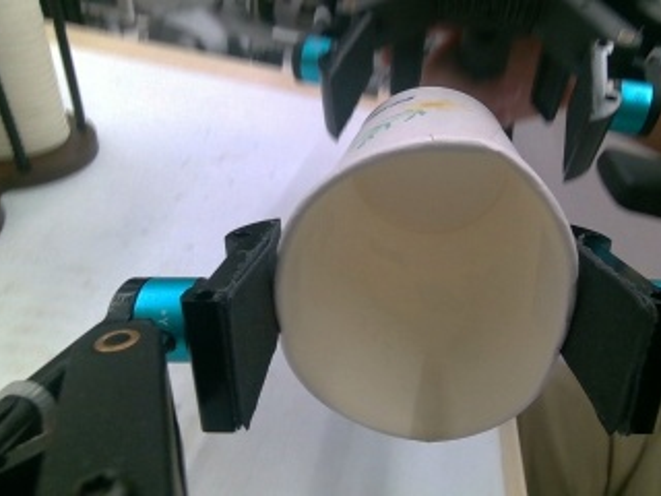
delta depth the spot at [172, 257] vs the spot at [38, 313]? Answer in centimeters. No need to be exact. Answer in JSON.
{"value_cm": 4}
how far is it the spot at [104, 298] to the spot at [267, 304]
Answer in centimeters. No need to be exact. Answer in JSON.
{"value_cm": 20}
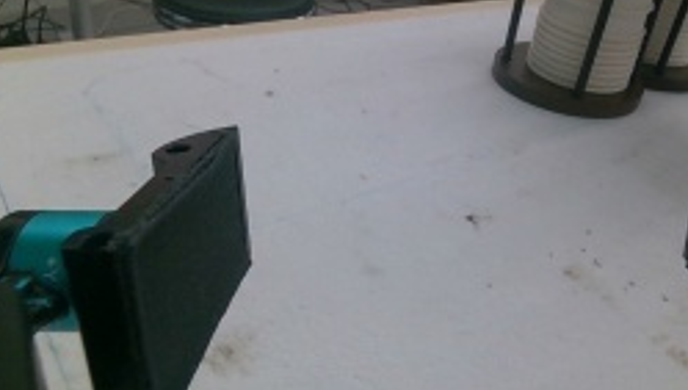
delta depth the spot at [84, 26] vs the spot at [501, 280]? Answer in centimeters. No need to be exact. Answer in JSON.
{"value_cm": 149}
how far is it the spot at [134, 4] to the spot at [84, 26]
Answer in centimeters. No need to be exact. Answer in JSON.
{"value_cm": 34}
